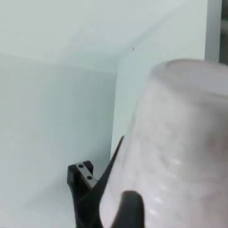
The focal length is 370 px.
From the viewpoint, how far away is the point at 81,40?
47.78 inches

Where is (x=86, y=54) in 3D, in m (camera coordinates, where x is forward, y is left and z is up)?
(1.332, 0.096, 0.214)

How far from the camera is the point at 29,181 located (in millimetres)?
1331

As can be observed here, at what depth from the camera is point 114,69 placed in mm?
1466

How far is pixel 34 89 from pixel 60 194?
0.40 meters

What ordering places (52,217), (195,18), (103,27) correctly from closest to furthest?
(195,18) → (103,27) → (52,217)

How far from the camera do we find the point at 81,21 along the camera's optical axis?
1064mm

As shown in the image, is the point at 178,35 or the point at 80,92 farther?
the point at 80,92

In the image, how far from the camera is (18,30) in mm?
1172

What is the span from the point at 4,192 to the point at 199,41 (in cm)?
85.6

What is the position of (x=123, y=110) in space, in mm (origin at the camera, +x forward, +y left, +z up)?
(1240, -32, 13)

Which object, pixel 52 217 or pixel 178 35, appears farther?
pixel 52 217

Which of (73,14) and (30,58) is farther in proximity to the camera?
(30,58)

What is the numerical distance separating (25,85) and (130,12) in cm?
56.1

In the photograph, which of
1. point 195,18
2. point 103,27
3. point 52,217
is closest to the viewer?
point 195,18

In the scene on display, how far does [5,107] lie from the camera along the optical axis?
1340 mm

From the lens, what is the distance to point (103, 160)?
1.44m

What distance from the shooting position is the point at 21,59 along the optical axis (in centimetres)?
138.4

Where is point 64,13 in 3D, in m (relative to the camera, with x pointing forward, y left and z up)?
(1.026, 0.135, 0.275)

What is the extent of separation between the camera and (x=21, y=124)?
1.35 m

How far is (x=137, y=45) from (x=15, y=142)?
0.55 meters

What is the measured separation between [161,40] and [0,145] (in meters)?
0.68

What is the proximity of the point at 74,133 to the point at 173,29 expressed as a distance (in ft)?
2.06
